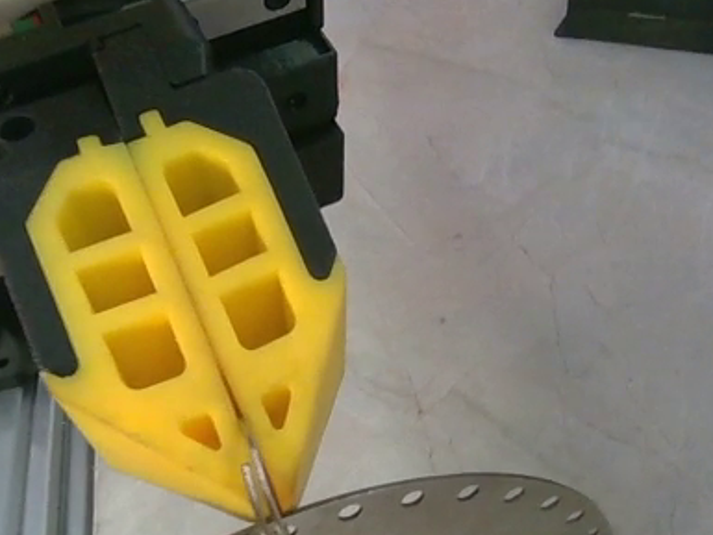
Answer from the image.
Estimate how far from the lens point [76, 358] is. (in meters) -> About 0.106 meters.
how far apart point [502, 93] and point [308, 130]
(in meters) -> About 0.349 meters.
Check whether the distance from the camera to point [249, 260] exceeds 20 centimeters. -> No.
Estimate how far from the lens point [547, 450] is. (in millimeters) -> About 305 millimeters.
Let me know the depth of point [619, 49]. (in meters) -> About 0.514 meters.
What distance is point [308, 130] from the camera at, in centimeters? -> About 17.0 centimeters.
